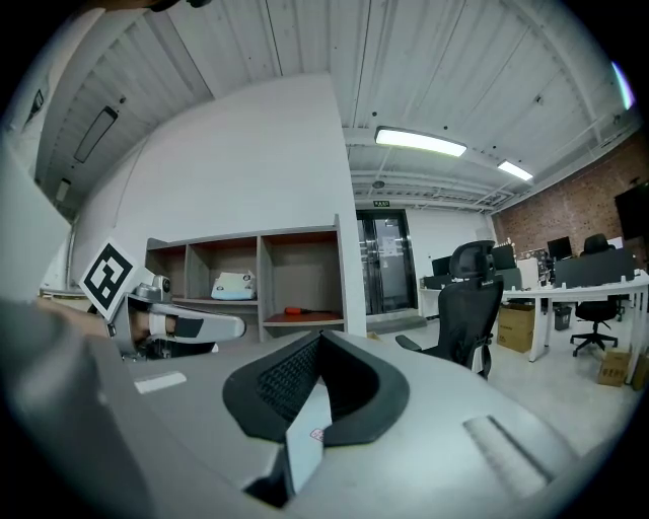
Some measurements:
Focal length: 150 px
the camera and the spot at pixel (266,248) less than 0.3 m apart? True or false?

False.

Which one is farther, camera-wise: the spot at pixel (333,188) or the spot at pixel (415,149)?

The spot at pixel (415,149).

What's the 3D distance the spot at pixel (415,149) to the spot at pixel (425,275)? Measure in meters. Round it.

2.55 m.

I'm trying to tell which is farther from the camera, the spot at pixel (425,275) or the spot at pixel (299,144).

The spot at pixel (425,275).

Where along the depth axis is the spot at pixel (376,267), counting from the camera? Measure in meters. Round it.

3.34 m.

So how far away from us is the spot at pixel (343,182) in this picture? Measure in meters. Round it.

0.63 m.

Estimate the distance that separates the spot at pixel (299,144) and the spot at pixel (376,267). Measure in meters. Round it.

3.08 m.

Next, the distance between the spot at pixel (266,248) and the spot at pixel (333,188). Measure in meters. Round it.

0.38 m.

